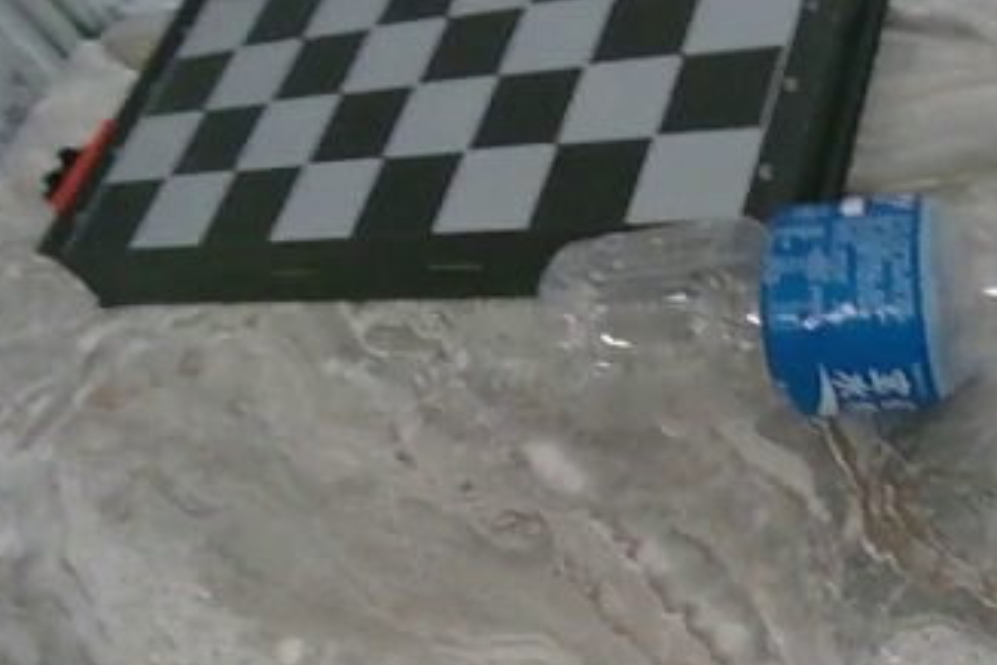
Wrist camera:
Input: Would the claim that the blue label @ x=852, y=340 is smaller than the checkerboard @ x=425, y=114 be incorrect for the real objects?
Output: no
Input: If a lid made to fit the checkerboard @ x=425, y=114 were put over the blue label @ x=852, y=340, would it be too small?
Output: no
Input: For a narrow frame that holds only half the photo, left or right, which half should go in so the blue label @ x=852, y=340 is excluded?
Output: left
